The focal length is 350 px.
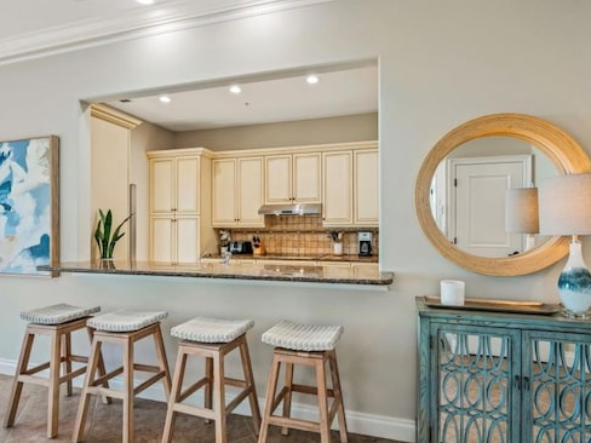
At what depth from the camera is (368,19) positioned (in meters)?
2.16

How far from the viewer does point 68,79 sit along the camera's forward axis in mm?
2960

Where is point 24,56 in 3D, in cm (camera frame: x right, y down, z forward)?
(-230, -141, 309)

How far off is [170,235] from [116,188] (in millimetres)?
2031

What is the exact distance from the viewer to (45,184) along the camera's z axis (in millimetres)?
3004

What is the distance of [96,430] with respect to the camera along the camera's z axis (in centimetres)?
236

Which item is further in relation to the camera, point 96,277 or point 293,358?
point 96,277

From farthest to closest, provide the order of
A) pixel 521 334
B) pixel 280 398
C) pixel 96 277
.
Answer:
pixel 96 277 → pixel 280 398 → pixel 521 334

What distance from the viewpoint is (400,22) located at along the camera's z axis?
2.11m

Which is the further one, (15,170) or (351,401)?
(15,170)

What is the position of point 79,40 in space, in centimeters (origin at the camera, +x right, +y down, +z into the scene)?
(-172, -145, 287)

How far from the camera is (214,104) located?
14.6 feet

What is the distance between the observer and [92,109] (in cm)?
304

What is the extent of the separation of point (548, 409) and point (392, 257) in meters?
1.03

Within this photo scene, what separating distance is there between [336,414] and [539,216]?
5.18 ft

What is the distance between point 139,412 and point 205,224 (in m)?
2.86

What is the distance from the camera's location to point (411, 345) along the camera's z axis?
211 cm

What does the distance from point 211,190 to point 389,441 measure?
401 centimetres

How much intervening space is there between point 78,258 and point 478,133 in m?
3.08

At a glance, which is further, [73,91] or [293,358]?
[73,91]

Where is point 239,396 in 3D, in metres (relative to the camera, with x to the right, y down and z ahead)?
(-0.32, 1.00, 2.06)

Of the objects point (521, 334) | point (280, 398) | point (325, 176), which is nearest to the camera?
point (521, 334)

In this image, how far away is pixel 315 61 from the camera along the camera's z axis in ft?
7.45
